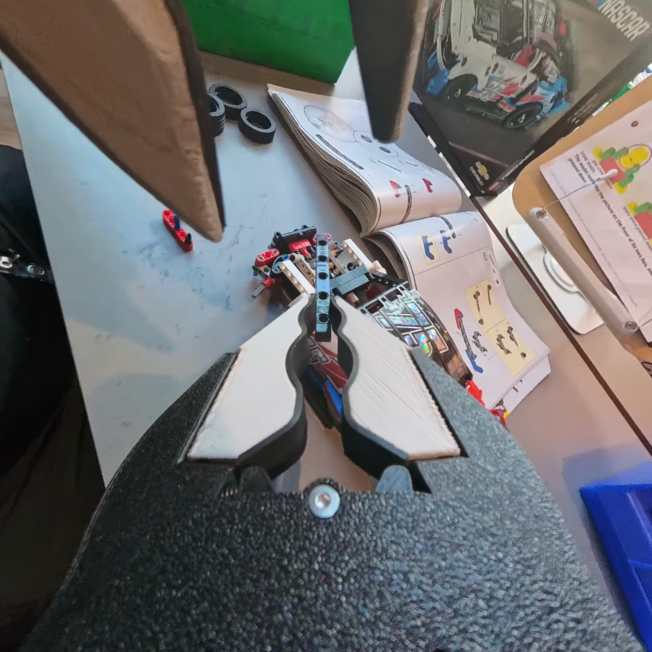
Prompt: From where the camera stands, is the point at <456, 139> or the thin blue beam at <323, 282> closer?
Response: thin blue beam at <323, 282>

